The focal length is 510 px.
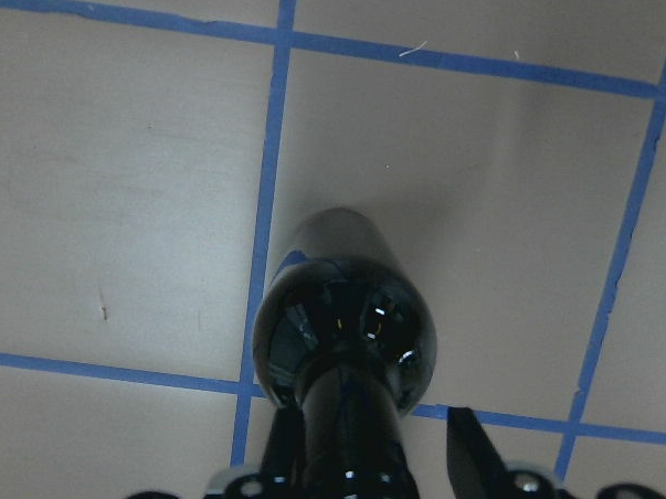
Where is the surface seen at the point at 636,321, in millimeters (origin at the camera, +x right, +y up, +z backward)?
(212, -51, -355)

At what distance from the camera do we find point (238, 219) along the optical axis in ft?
1.12

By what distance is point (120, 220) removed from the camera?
34.1 centimetres

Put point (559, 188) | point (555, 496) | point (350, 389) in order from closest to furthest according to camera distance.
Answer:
point (555, 496)
point (350, 389)
point (559, 188)

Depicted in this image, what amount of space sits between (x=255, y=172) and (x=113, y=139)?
0.306 ft

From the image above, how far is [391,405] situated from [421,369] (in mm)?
35

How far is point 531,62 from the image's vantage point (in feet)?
1.04

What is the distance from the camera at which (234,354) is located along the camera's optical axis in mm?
362

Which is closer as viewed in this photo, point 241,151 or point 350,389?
point 350,389

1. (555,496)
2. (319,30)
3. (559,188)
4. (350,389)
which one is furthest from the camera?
(559,188)

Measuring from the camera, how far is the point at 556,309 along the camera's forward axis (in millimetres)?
353

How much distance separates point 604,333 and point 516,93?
0.18 m

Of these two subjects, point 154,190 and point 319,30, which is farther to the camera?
point 154,190

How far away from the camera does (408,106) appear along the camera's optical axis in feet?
1.06

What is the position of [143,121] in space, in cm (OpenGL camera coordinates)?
(-12.1, 8.1, -32.7)

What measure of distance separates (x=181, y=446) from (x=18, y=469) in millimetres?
127

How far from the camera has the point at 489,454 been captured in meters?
0.13

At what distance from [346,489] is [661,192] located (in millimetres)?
321

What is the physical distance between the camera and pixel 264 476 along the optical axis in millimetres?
116

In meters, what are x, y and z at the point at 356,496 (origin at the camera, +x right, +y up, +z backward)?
(0.005, -0.054, -0.112)

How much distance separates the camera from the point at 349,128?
327 millimetres

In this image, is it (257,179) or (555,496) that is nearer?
(555,496)

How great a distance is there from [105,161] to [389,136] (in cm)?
18.4
